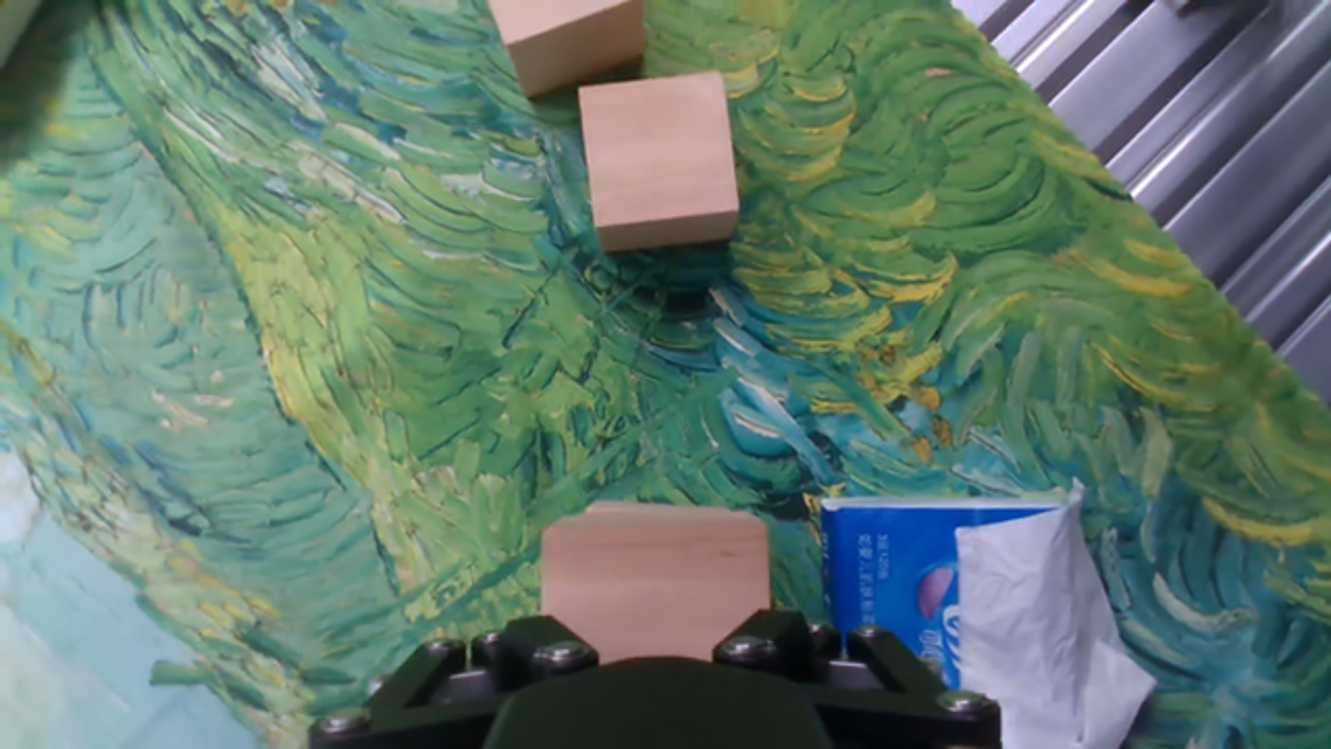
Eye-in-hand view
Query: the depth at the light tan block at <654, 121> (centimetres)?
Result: 38.6 centimeters
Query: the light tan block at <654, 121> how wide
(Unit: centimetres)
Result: 5.9 centimeters
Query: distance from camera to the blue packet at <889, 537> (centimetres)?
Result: 38.3 centimeters
